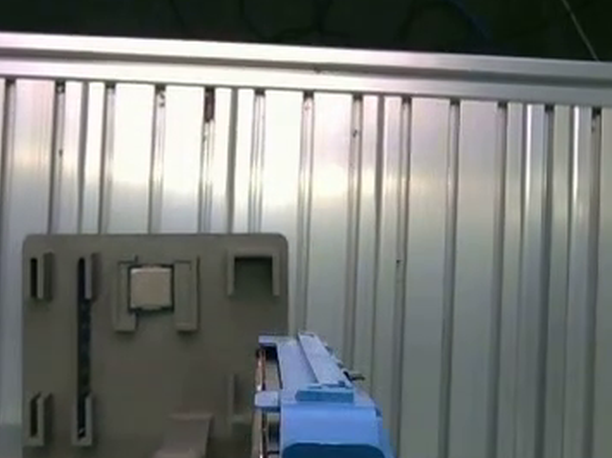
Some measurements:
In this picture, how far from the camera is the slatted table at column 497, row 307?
Approx. 562 millimeters.
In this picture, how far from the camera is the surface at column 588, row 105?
Approx. 577 millimeters.
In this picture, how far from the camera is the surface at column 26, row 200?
Approx. 532 millimeters.
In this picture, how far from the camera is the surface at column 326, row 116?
Approx. 559 millimeters.
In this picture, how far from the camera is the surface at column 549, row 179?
Approx. 573 millimeters.
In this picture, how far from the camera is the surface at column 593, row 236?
Approx. 573 millimeters.
